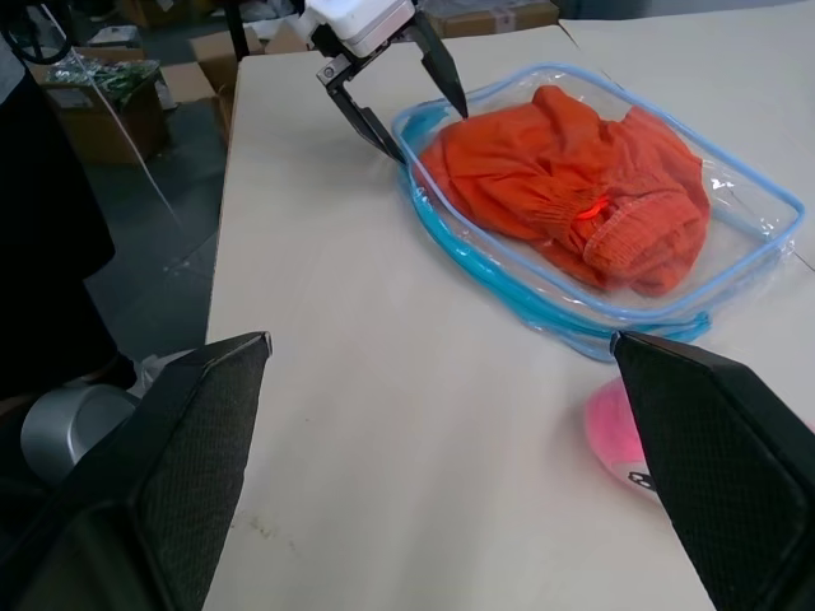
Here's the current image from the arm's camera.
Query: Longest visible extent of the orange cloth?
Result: 18.4 cm.
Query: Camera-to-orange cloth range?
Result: 32.0 cm.
